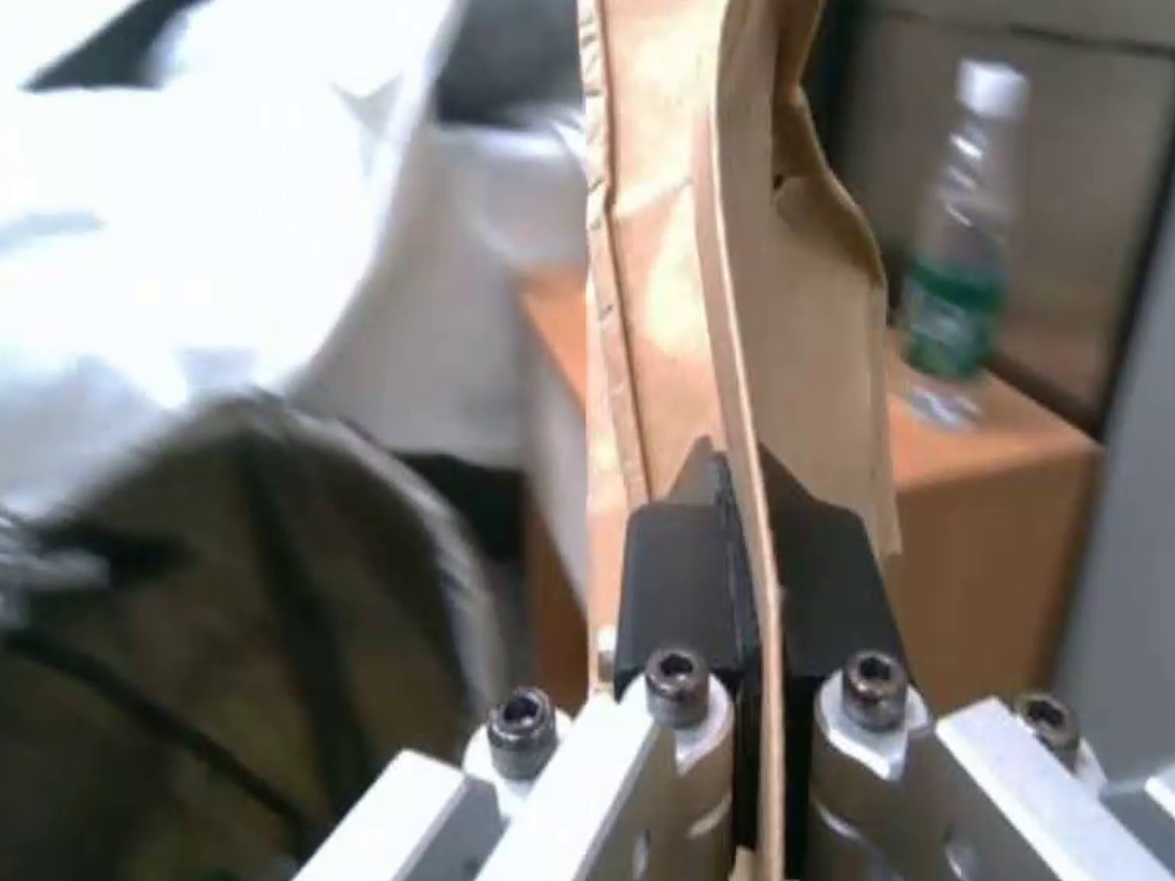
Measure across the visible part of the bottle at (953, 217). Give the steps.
Physical size: about 5.8 cm
Opposite edges: (921, 211), (1009, 229)
Size in pixels = sqrt((1009 - 921)^2 + (229 - 211)^2) = 90 px
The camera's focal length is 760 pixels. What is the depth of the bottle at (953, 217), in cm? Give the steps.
Depth = focal length * physical size / size in pixels = 760 * 5.8 / 90 = 49.0 cm
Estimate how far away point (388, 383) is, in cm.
71.9
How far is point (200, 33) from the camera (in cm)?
60.3
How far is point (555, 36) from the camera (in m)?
0.69
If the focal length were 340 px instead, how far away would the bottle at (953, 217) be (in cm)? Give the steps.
Depth = focal length * physical size / size in pixels = 340 * 5.8 / 90 = 21.9 cm
